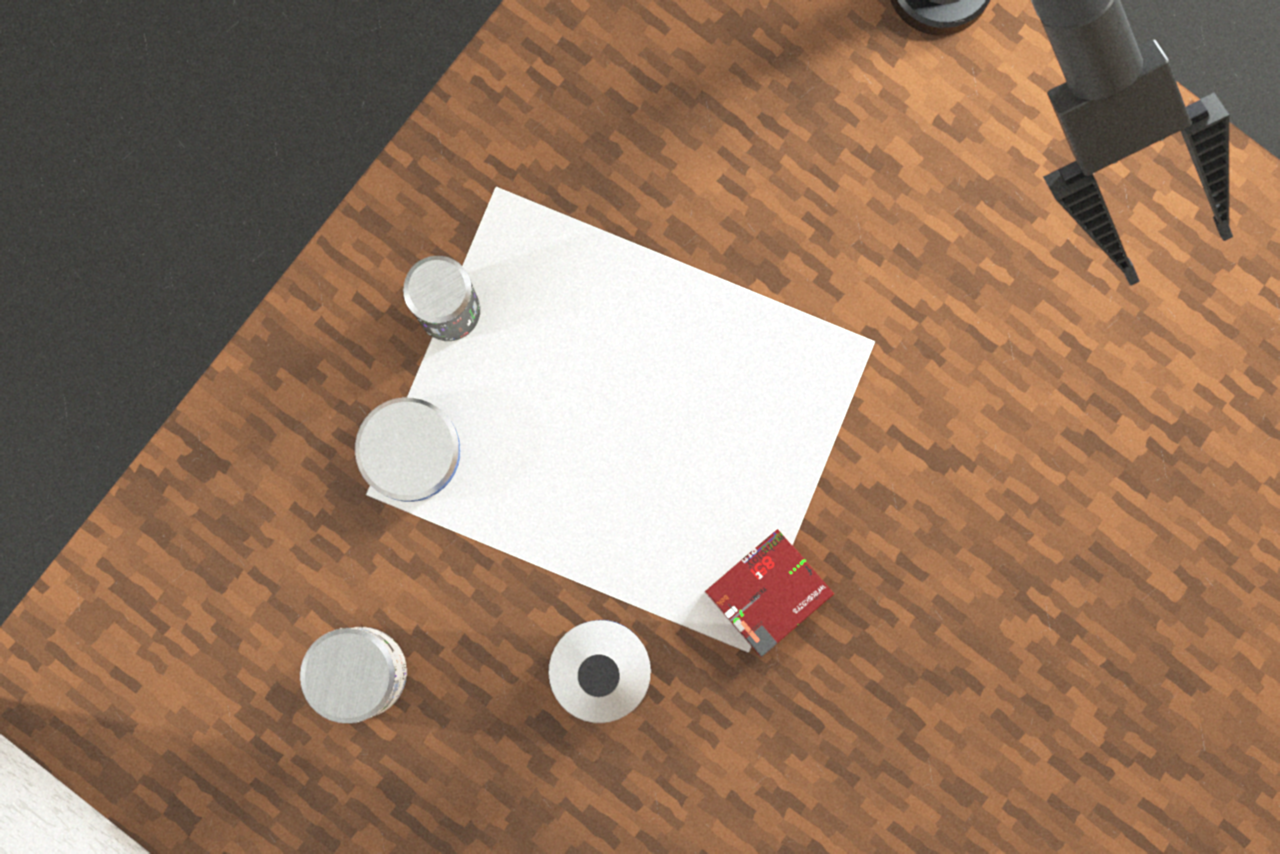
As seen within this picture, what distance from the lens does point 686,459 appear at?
1.947m

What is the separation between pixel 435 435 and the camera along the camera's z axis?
6.271 feet

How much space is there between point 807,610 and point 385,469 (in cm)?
36.5

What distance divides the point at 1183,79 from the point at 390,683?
143.7cm

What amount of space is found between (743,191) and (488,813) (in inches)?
22.09

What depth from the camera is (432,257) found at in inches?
71.90

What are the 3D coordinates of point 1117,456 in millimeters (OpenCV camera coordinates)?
(400, 25, 1951)

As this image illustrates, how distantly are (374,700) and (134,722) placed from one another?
23.7 centimetres

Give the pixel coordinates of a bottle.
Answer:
(599, 671)

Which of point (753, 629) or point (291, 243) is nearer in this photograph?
point (753, 629)

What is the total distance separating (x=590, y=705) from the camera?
1.715 meters

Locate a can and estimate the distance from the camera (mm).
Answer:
(408, 449), 1910 mm

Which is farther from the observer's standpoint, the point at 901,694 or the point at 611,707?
the point at 901,694

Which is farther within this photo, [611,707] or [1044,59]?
[1044,59]

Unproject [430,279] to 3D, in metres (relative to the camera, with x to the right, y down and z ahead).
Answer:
(-0.164, -0.115, 1.822)

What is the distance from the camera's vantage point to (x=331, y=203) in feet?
9.121

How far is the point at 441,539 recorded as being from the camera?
1940 millimetres

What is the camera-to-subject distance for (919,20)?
1.947 m

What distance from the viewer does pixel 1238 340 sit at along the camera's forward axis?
6.432 ft
